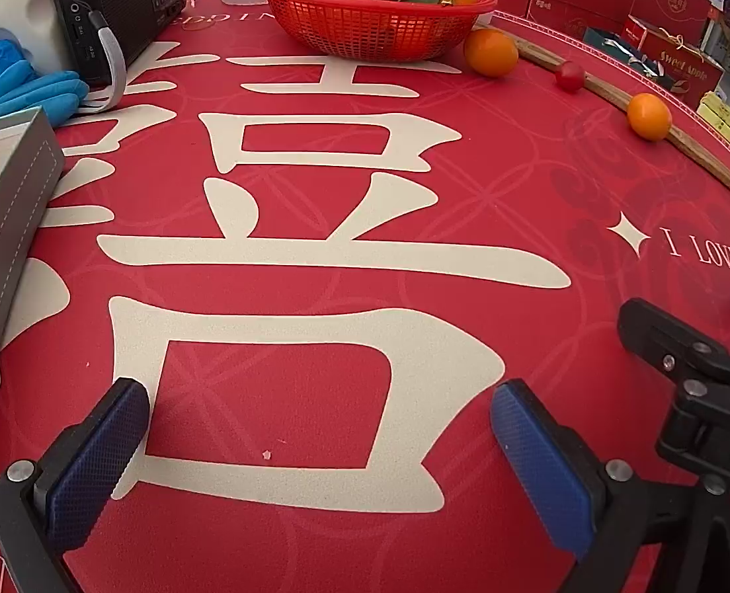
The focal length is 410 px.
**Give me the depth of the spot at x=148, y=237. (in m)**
About 0.138 meters.

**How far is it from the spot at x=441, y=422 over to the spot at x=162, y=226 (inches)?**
About 4.8 inches.

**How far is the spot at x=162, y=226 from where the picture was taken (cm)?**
About 14.1 centimeters.

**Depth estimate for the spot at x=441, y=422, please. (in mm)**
About 114 millimeters.

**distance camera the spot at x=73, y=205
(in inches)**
About 5.6 inches.

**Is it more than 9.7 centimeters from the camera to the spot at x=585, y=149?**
Yep.

